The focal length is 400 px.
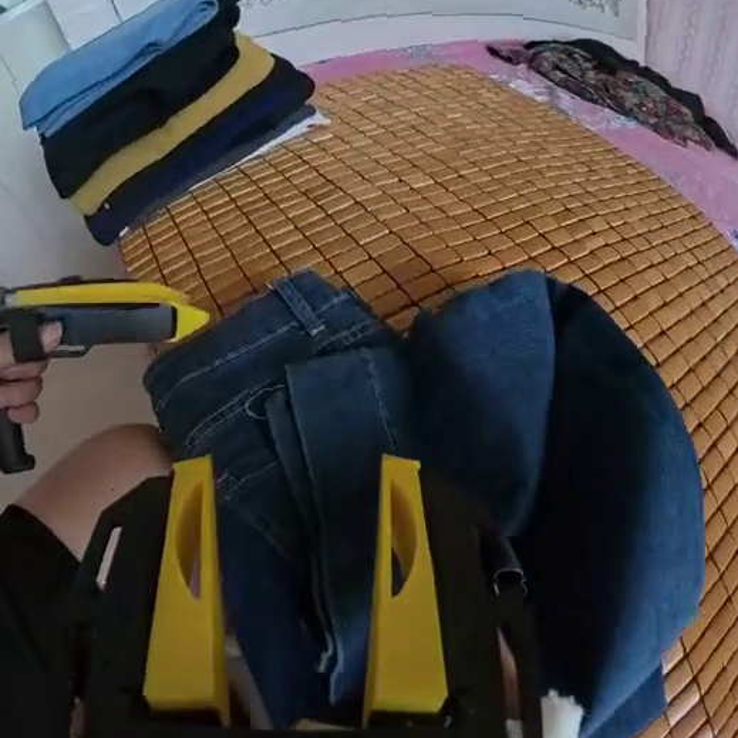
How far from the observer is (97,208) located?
1.486ft

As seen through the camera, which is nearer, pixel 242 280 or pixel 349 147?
pixel 242 280

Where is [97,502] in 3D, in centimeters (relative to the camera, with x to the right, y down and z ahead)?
(-19.9, 9.2, 23.7)

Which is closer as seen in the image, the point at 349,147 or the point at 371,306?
the point at 371,306

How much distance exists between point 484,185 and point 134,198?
463 millimetres

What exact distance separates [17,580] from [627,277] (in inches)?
25.43

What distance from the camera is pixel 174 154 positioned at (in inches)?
18.17

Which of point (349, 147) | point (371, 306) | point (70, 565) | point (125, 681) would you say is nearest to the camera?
point (125, 681)

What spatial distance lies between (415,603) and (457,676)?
16 mm

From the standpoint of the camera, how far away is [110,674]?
1.72 inches

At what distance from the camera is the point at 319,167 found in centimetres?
53.7

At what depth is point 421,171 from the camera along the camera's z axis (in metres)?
0.530

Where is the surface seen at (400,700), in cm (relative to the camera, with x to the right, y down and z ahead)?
(0.7, 5.2, 5.0)

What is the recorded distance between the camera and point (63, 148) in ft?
1.218

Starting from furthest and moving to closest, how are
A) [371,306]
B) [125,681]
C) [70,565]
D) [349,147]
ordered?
[349,147] → [371,306] → [70,565] → [125,681]

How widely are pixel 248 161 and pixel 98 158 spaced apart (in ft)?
0.724

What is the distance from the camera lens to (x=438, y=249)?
16.92 inches

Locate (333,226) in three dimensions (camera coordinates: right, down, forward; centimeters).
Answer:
(-3.6, -16.3, 45.1)

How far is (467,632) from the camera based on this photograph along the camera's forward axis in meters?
0.063

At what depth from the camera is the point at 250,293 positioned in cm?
39.1

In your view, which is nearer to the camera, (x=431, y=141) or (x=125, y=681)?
(x=125, y=681)

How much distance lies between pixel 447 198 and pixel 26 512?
0.550 meters

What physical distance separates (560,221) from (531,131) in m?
0.296
